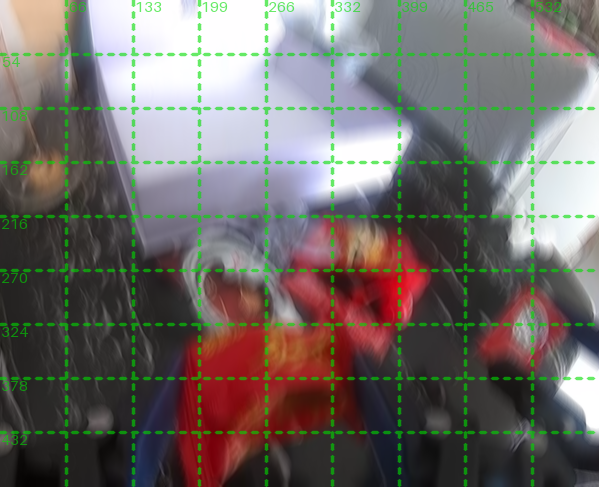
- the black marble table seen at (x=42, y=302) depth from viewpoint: 174 mm
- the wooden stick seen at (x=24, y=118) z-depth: 156 mm
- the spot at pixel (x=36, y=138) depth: 174 mm
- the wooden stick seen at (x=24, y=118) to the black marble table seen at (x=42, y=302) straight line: 116 mm
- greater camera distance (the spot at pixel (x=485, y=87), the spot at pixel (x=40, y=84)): The spot at pixel (x=485, y=87)
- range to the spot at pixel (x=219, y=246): 204 mm
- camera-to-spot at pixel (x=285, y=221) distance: 230 mm
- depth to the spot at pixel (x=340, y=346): 113 mm
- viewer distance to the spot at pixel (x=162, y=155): 272 mm
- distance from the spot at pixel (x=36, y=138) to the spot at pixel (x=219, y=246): 145 mm
